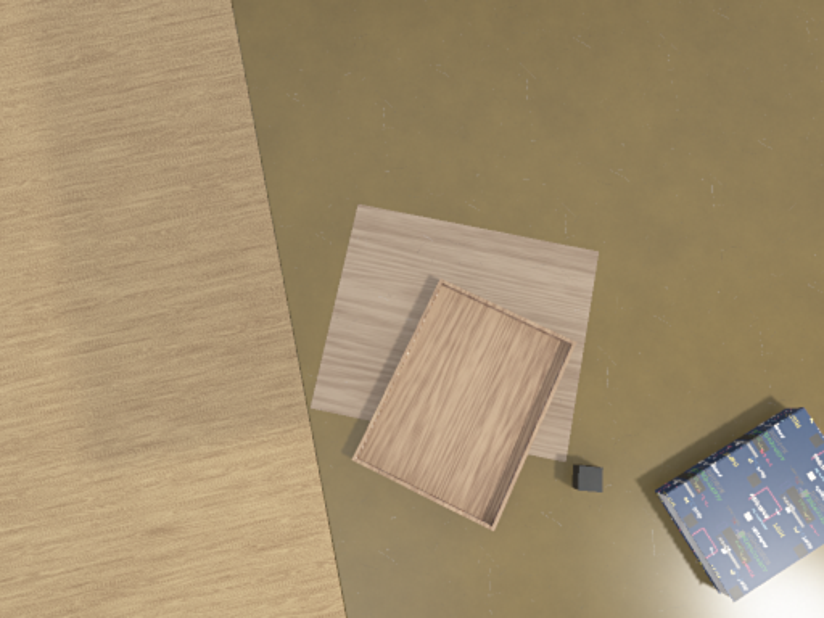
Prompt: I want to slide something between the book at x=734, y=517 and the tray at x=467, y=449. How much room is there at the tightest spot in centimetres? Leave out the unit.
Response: 14.8

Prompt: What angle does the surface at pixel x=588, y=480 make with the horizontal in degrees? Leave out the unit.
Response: 1

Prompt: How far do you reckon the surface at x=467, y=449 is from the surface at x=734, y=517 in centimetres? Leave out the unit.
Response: 29.3

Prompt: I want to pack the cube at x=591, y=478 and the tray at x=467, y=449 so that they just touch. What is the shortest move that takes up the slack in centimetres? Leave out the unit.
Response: 5.4

